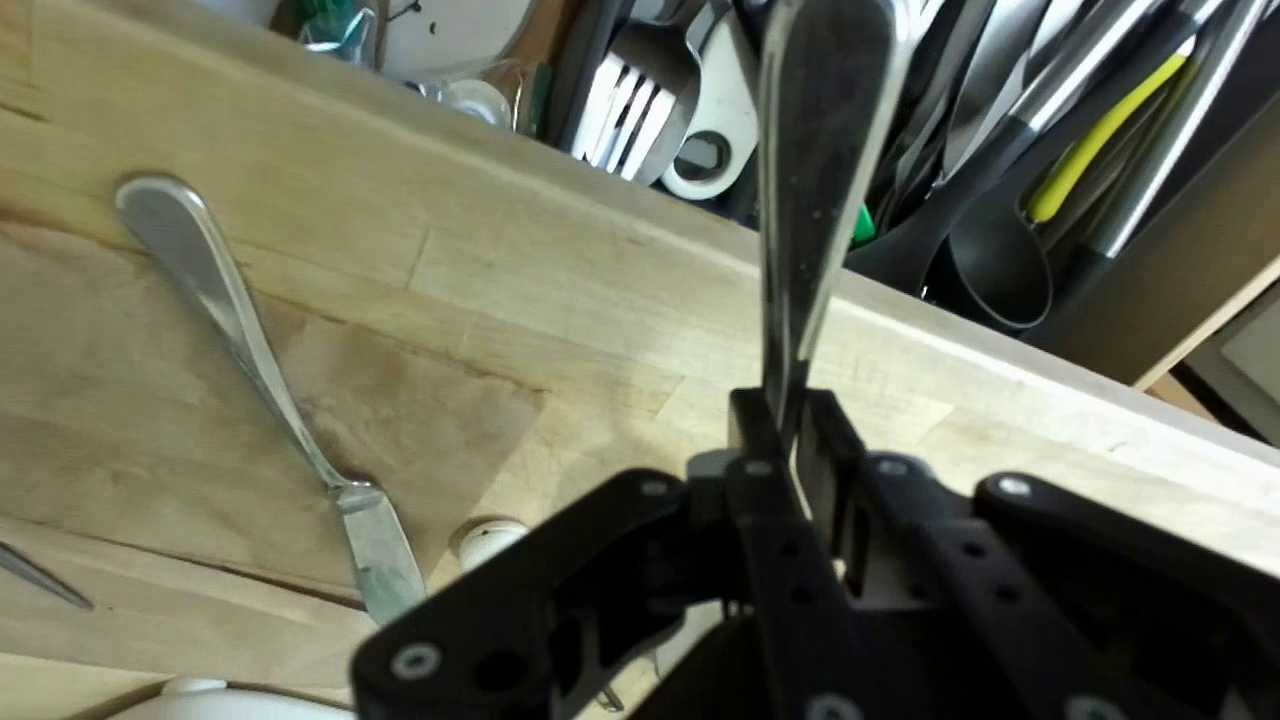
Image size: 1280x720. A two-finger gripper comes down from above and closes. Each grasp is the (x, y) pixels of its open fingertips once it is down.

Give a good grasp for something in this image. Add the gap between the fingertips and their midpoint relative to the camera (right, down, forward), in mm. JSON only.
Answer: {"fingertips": [[335, 574], [444, 563]], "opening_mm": 39, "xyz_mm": [-96, 77, 276]}

